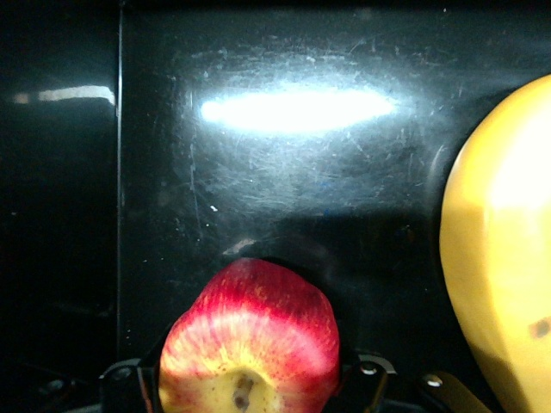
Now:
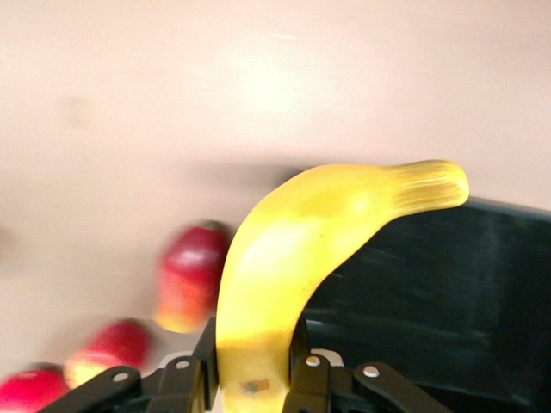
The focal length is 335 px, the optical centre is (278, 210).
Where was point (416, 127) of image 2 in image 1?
out of view
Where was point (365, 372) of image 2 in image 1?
on the gripper
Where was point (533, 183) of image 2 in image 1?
out of view
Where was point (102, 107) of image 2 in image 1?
out of view
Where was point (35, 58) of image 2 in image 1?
out of view
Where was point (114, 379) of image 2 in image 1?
on the gripper
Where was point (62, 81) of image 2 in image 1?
out of view
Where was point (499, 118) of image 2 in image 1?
out of view
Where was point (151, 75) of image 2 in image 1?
out of view
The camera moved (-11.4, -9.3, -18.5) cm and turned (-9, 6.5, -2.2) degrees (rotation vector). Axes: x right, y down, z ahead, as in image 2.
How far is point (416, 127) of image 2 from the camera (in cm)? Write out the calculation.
Match in image 1: out of view, so can't triangulate
Depth by eye: about 30.8 cm
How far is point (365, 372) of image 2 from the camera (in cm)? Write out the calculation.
Match in image 1: it moves with the camera, so can't triangulate
Depth by eye: about 10.9 cm
